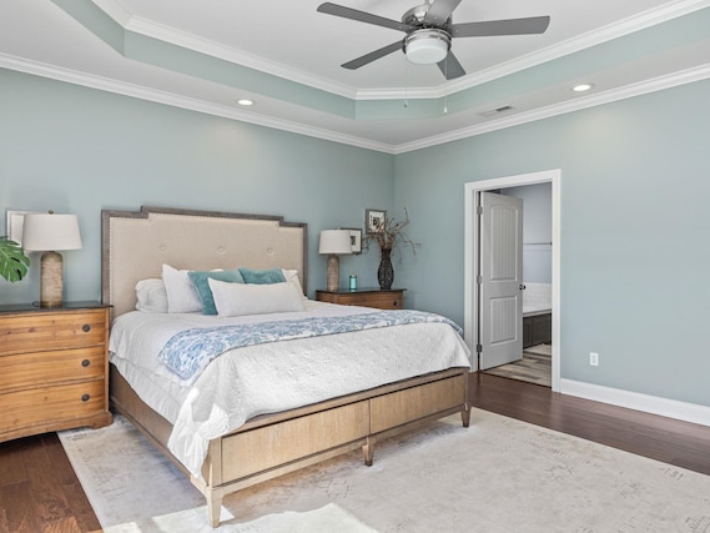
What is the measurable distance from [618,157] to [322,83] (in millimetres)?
2719

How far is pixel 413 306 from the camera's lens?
5.69 meters

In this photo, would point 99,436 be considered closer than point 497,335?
Yes

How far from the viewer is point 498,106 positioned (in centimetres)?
429

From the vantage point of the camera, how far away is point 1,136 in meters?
3.24

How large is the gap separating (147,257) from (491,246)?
3.54 m

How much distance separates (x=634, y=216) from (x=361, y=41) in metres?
2.66

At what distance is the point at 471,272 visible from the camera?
5.04 meters

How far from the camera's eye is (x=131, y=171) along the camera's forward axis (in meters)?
3.83

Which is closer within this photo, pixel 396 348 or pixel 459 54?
pixel 396 348

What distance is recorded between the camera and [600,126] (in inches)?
160

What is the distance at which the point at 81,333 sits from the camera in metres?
3.10

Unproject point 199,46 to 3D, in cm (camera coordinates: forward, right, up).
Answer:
(356, -123, 172)

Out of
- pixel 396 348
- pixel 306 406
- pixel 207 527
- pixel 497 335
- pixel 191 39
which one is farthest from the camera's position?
pixel 497 335

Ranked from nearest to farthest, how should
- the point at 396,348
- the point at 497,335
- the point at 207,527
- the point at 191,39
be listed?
the point at 207,527, the point at 396,348, the point at 191,39, the point at 497,335

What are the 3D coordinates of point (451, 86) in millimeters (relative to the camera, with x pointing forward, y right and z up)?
(4441, 927, 1739)

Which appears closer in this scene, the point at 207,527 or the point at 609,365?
the point at 207,527

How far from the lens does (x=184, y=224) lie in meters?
4.07

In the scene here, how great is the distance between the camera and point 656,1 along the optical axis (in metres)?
3.04

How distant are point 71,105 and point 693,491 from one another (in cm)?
483

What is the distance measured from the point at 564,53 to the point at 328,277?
9.90 ft

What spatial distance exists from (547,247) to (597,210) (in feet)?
10.6

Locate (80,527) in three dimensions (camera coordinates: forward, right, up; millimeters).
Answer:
(2049, -1251, -1187)
